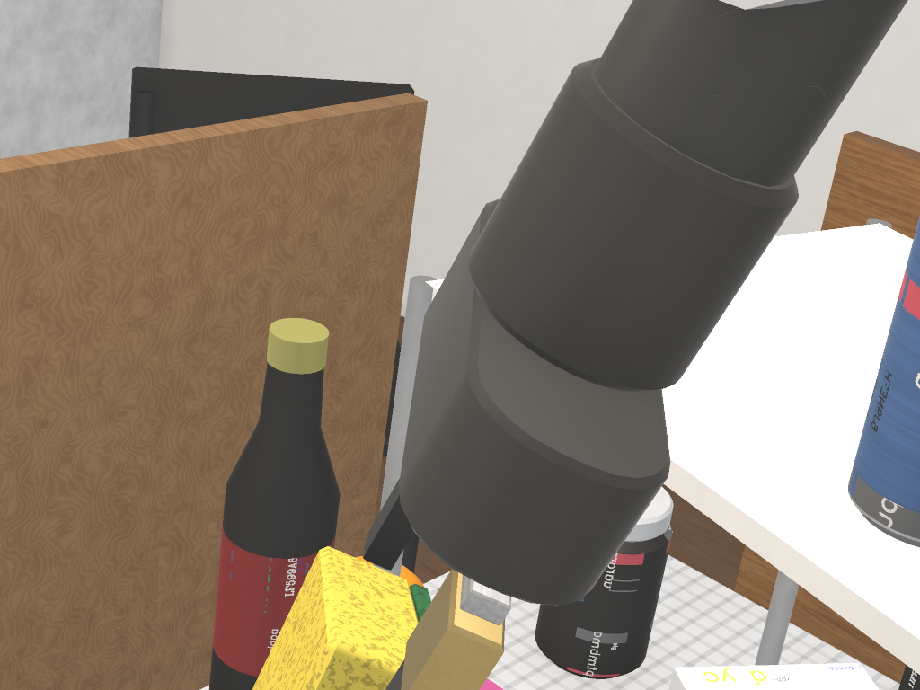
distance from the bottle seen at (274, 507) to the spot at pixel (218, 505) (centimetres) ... 37.4
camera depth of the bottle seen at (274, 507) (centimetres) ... 81.8
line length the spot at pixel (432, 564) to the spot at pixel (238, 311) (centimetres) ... 174.7
